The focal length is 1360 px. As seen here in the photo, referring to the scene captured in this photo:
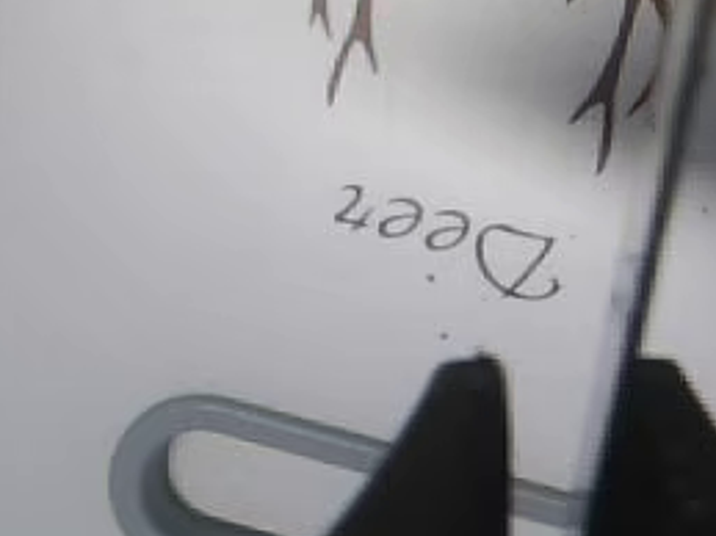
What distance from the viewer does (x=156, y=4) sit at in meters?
0.253

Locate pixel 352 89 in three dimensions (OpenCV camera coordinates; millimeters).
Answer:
(-1, -33, 249)

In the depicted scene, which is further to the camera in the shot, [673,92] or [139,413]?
[139,413]

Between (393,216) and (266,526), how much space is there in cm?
7.0

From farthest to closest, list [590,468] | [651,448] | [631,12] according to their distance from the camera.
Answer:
[590,468] → [631,12] → [651,448]

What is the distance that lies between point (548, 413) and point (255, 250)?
0.207ft

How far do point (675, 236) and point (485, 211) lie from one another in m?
0.035

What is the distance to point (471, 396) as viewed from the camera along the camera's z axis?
11.0 cm

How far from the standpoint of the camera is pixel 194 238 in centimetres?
26.4

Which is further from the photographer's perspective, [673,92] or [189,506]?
[189,506]

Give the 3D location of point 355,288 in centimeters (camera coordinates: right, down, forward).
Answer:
(0.0, 0.4, 26.0)

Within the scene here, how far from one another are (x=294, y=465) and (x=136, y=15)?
92 mm

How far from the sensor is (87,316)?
0.274 meters

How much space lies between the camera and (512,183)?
247 mm

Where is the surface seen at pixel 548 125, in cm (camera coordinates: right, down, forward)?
(3.4, -2.5, 24.3)

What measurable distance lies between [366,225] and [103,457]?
0.071 m

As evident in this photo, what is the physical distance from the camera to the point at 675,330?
0.248 m

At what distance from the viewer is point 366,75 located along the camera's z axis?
0.248 meters

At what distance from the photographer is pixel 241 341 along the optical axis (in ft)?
0.879

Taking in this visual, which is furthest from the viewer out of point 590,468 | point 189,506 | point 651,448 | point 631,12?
point 189,506

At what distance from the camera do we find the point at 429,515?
0.304 feet

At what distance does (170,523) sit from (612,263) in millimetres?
103
